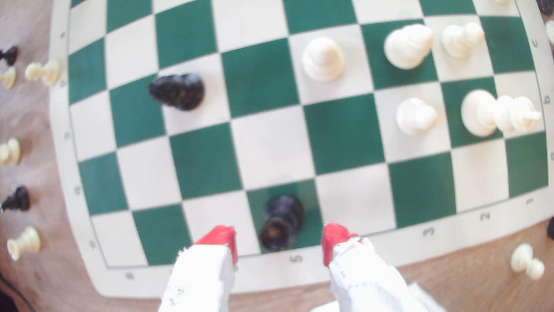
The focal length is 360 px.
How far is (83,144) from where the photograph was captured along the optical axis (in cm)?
18.7

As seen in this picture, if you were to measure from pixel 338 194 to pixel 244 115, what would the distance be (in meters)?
0.062

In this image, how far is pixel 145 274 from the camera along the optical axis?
0.657 ft

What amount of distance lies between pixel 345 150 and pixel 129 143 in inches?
4.70

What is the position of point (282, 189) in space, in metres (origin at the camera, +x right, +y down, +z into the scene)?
(-0.004, 0.013, 0.183)

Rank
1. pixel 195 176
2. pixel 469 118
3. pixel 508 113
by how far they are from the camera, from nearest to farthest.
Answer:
1. pixel 508 113
2. pixel 469 118
3. pixel 195 176

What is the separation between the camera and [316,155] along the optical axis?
178mm

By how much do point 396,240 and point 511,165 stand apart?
0.083 m

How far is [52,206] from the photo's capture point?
0.198 m

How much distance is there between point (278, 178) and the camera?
0.182 meters

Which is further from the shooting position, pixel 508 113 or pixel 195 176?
pixel 195 176

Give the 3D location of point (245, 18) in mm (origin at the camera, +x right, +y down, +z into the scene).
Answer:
(-23, -74, 168)

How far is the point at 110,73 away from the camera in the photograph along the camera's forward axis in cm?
17.8

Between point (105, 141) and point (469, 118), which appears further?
point (105, 141)

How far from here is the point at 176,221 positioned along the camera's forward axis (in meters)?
0.191

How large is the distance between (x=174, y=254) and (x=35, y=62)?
175mm

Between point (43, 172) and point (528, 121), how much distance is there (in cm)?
28.6

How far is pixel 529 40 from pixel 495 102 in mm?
64

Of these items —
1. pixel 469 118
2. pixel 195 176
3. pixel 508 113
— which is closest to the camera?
pixel 508 113

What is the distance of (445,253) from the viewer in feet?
0.606

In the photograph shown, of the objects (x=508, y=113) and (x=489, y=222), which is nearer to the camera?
(x=508, y=113)

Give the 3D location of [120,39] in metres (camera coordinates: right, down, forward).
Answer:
(-0.100, -0.073, 0.174)

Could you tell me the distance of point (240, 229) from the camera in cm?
18.9
